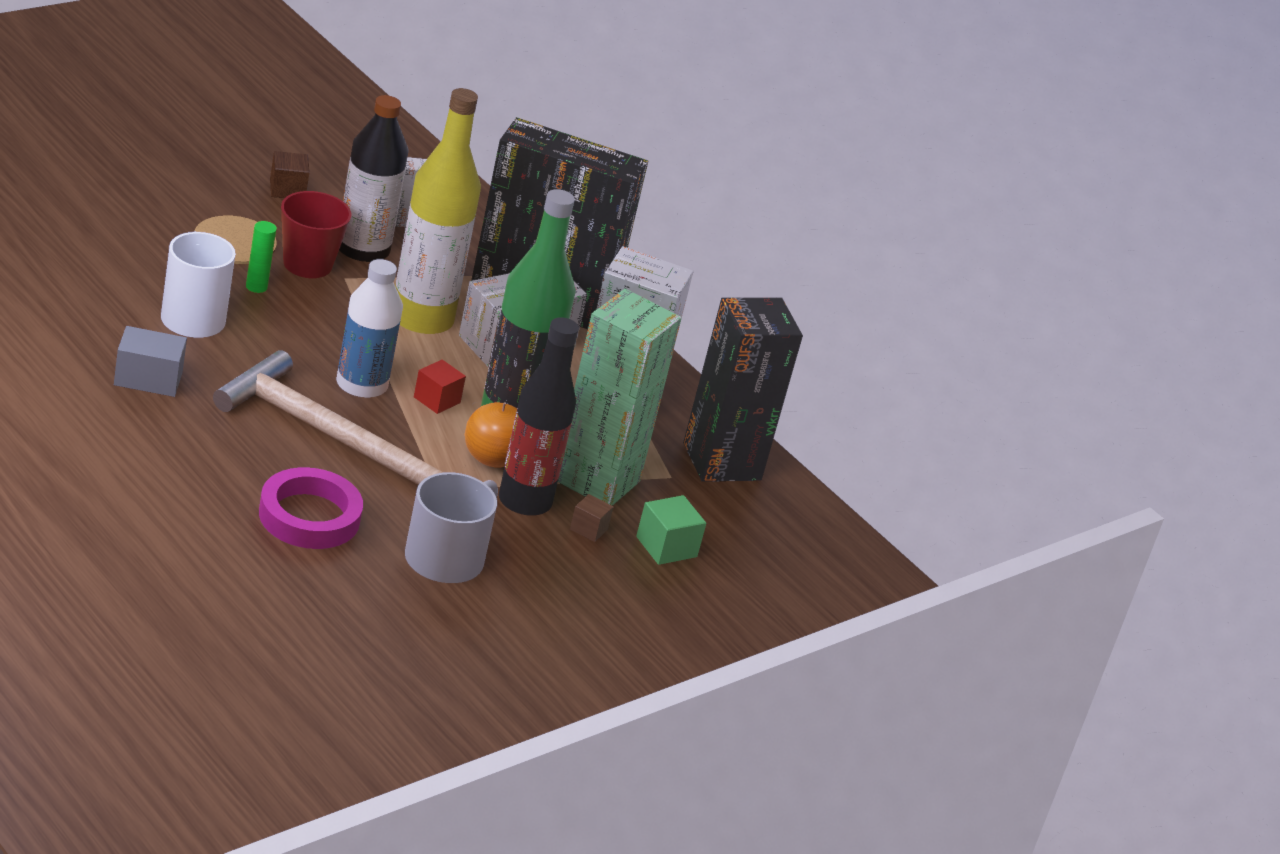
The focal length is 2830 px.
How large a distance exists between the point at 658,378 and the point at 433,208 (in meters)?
0.356

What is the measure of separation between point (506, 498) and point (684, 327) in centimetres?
179.5

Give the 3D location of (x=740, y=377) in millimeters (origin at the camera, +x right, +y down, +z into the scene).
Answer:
(110, -54, 3102)

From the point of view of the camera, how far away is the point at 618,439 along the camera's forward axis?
3.055 meters

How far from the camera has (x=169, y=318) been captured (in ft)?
10.514

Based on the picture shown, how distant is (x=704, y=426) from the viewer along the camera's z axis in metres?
3.171

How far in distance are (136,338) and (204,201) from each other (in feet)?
1.257

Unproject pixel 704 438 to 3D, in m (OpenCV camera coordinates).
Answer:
(0.072, 0.013, 3.171)

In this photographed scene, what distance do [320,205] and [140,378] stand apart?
0.380m

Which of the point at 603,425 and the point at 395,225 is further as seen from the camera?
the point at 395,225

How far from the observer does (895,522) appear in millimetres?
4499

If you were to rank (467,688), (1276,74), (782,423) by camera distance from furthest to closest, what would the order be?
(1276,74) > (782,423) > (467,688)

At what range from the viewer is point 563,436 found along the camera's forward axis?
3019mm

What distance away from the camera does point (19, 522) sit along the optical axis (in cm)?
288.7

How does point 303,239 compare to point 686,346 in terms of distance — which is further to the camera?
point 686,346

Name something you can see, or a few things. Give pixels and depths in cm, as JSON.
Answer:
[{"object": "bottle", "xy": [375, 183], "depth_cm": 334.0}, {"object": "mug", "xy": [197, 284], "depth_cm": 316.6}]

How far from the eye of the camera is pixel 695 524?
303.4 centimetres

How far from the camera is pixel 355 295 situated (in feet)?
10.270
